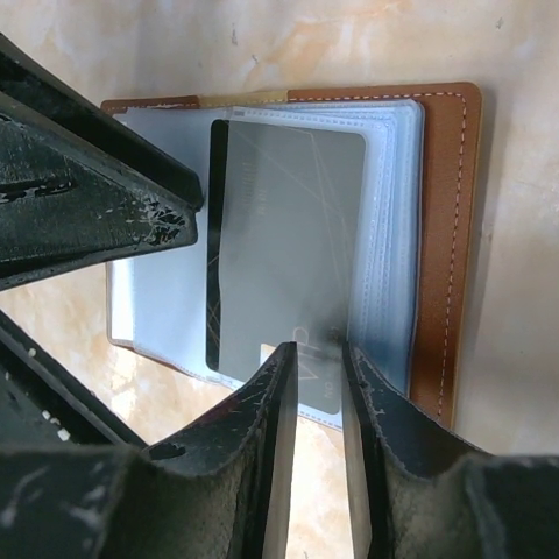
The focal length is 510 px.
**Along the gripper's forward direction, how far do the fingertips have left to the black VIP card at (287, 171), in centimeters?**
Approx. 4.0 cm.

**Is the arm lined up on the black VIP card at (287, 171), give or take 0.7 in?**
No.

